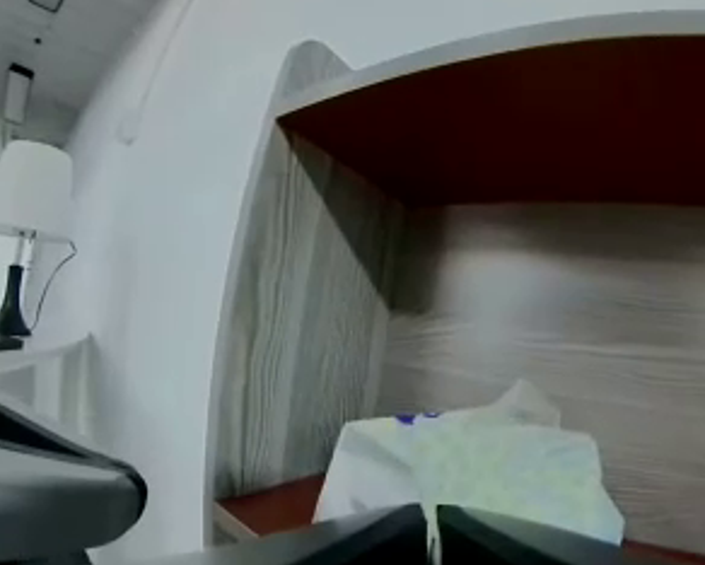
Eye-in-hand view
<question>What's the z-distance of the spot at 433,182 from the camera, in centimetres? A rough figure will do.</question>
<answer>23</answer>
<question>Do you have the pack in sight? Answer yes or no.</question>
<answer>Yes</answer>
